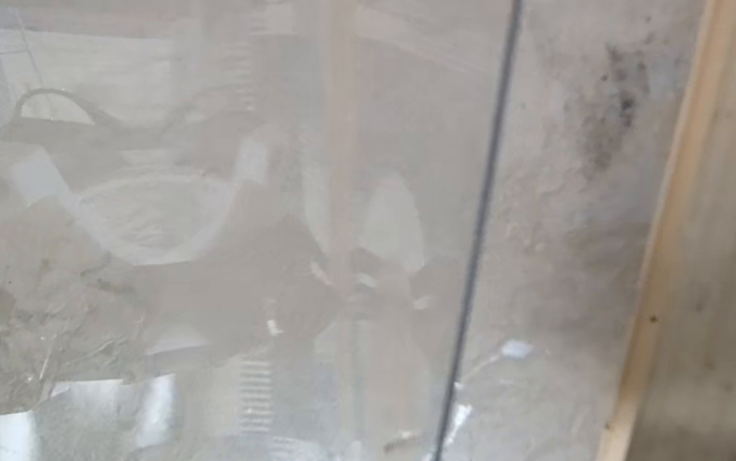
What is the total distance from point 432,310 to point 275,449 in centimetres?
5.9

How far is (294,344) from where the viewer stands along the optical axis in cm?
15.6

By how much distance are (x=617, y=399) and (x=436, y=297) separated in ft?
0.130

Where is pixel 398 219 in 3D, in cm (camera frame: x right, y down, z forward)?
(0.7, -0.2, 13.7)

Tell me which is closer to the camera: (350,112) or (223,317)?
(350,112)

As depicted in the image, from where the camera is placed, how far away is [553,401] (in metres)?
0.123

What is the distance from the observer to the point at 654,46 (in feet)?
0.347

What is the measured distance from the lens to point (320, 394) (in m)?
0.153

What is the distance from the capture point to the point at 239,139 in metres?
0.157

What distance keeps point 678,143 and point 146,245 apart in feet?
0.456

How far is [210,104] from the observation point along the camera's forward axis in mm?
161

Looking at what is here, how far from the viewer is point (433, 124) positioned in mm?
129

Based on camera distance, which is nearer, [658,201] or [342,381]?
[658,201]

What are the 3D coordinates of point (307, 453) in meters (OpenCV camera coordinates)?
(-0.015, 0.051, 0.158)

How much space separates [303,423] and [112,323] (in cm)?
7.2

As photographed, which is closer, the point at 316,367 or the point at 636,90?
the point at 636,90

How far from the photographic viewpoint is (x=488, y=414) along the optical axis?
0.131 metres
